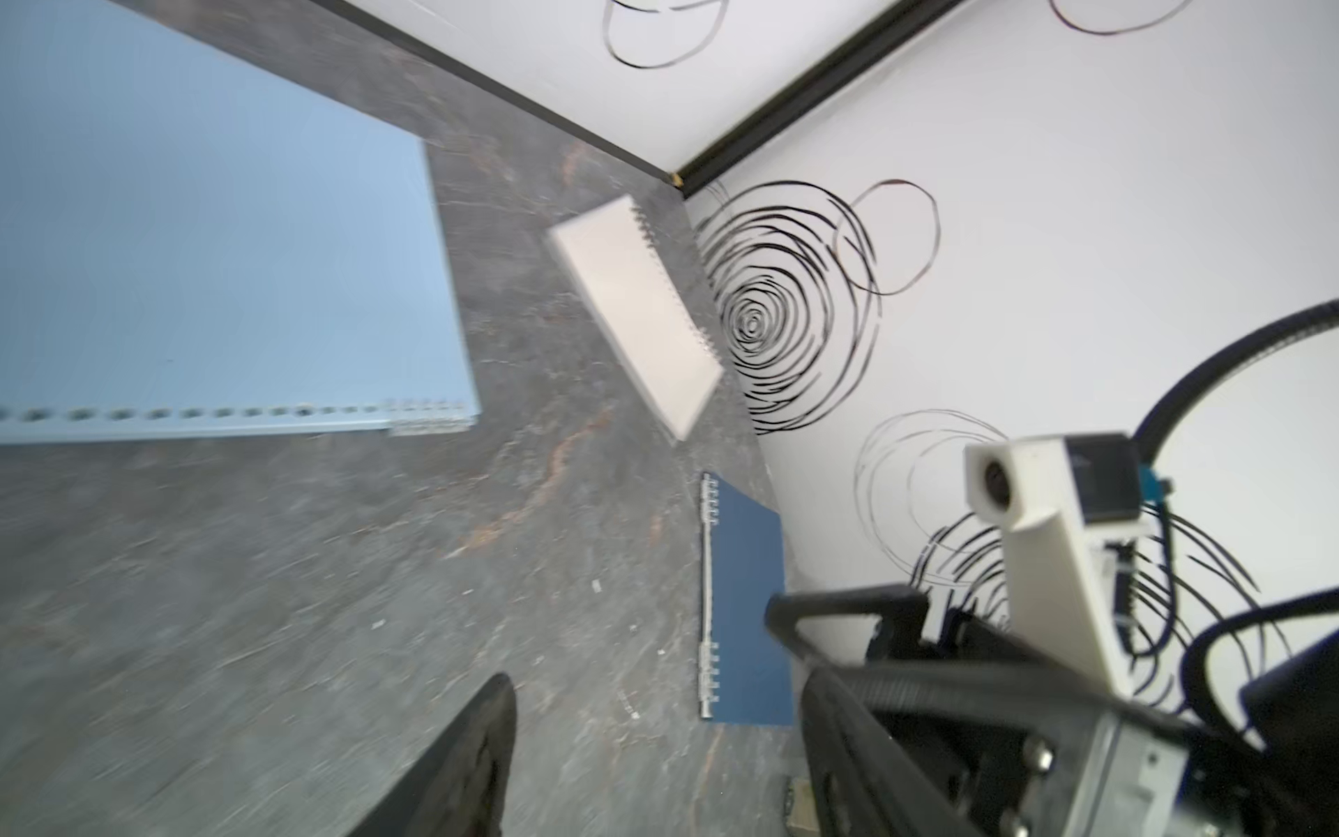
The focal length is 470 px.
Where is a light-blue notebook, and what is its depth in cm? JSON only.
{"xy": [225, 277], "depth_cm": 21.3}
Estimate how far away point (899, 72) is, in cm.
53.3
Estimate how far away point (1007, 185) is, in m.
0.49
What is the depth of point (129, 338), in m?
0.18
